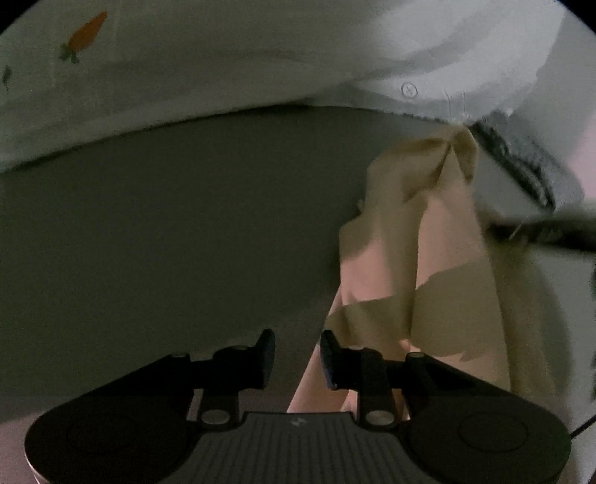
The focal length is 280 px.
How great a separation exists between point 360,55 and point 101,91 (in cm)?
37.8

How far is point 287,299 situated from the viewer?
209mm

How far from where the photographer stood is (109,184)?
246 millimetres

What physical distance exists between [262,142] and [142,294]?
0.731 feet

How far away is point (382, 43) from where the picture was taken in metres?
0.319

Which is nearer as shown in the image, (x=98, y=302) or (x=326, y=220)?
(x=98, y=302)

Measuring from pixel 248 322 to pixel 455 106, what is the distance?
620mm

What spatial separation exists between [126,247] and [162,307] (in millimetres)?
72

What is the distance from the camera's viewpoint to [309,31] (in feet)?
0.915

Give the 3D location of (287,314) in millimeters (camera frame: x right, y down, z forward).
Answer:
(-10, 36, 203)

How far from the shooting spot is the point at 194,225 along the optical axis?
233mm

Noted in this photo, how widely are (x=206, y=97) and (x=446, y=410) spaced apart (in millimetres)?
428

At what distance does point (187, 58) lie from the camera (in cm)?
26.3

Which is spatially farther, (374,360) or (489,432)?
(374,360)

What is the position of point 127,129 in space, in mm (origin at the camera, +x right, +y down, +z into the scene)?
(-244, -193, 305)

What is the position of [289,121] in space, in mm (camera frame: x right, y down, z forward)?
(-16, -199, 351)

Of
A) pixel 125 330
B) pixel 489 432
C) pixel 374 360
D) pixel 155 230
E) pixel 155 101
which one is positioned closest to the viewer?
pixel 489 432

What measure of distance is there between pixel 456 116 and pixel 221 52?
50.9cm

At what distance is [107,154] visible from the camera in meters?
0.273

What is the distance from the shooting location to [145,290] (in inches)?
7.61

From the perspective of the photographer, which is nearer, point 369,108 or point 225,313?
point 225,313

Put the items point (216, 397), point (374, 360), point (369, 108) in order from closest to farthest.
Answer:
point (216, 397)
point (374, 360)
point (369, 108)

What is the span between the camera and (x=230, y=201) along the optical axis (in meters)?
0.253
